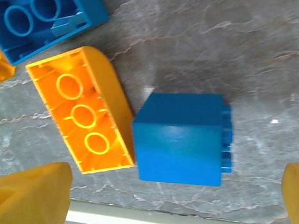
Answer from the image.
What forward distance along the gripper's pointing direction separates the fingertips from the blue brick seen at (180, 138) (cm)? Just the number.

1.5

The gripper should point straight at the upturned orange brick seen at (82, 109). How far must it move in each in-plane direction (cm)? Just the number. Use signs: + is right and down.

-4.7, -0.6

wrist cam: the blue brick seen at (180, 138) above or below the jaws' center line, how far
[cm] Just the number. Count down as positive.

-0.6

